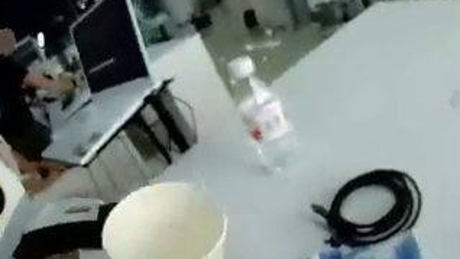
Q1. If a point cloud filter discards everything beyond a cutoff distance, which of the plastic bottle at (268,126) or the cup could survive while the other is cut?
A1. the cup

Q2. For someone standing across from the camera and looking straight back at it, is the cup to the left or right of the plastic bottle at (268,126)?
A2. right

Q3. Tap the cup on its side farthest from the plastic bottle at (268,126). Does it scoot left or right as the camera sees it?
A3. right

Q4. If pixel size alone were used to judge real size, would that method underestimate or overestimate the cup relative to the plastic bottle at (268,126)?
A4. overestimate

